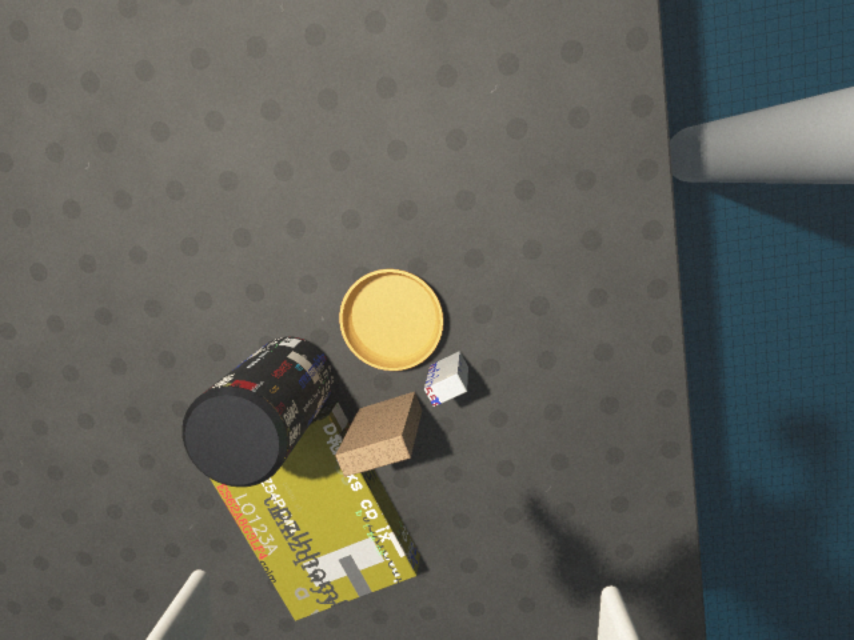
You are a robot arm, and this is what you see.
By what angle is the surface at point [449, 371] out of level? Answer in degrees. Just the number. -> 89
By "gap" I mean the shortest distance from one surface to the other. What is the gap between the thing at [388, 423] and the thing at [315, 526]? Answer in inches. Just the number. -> 0.5
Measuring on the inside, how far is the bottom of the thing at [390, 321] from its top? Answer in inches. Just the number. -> 0.5
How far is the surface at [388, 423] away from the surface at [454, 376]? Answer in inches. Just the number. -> 2.3
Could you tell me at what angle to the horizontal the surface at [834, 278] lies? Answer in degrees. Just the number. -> 0
